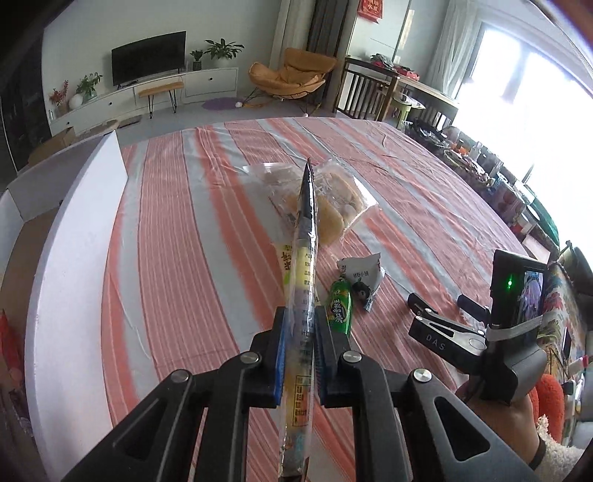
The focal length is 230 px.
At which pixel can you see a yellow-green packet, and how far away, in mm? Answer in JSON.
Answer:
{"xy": [284, 261], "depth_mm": 239}

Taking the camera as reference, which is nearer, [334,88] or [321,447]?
[321,447]

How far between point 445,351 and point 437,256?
20.0 centimetres

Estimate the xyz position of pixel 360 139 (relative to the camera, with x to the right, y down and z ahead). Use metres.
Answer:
(0.159, -0.302, 0.533)

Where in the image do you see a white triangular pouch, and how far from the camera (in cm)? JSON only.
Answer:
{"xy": [365, 276], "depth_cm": 22.5}

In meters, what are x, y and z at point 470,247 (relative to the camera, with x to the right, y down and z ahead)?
(0.324, -0.013, 0.344)

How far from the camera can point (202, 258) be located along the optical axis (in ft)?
0.792

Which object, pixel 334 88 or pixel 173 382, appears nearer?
pixel 173 382

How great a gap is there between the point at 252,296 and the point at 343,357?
0.162m

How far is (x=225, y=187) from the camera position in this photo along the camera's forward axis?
0.323 metres

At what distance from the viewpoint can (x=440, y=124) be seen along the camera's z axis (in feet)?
7.350

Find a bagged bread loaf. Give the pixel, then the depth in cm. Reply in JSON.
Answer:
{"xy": [333, 208], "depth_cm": 25.0}

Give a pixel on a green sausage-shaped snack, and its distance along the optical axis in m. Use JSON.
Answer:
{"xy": [340, 306], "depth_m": 0.210}

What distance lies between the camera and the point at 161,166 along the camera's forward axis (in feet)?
1.106

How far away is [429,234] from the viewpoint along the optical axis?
0.338 meters

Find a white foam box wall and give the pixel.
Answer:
[73, 260]

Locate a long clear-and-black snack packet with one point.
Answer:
(304, 260)

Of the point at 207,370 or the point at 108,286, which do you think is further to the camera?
the point at 108,286

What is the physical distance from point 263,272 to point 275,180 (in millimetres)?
147

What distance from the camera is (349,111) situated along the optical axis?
6.645 ft

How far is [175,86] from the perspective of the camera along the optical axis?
1.578 metres

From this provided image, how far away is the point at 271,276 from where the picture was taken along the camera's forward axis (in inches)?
9.60

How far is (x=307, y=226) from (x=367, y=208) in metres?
0.164
